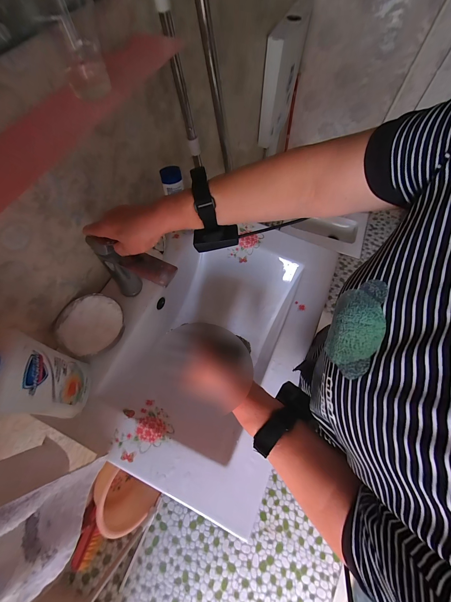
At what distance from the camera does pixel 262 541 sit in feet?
3.253

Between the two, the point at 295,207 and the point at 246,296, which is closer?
the point at 295,207

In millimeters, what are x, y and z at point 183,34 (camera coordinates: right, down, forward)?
(-85, -537, 496)

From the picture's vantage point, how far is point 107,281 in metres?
0.537

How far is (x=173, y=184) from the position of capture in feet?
1.809

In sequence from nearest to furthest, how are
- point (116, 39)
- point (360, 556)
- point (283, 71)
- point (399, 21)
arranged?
point (360, 556), point (116, 39), point (283, 71), point (399, 21)

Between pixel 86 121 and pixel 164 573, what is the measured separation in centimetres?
143.9

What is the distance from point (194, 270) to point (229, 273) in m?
0.094

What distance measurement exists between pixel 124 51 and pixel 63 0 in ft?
0.434

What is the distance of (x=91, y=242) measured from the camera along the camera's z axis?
15.78 inches

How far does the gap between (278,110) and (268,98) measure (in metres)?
0.119

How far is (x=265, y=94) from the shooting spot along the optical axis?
3.508 feet

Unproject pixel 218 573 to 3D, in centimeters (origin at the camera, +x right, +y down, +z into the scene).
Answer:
(-2.6, 105.7, 95.5)

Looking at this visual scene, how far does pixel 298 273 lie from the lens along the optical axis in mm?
603

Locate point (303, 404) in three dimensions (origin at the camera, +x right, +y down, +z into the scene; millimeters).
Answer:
(111, 148, 352)

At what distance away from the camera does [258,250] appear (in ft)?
2.038

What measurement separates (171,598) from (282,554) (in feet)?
1.462

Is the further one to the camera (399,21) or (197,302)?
(399,21)

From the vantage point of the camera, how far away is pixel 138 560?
96.8 centimetres

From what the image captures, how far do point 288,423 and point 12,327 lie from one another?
0.434m

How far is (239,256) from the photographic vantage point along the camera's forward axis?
641 mm

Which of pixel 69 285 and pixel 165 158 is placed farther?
pixel 165 158

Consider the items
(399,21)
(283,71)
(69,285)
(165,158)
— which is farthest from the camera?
(399,21)
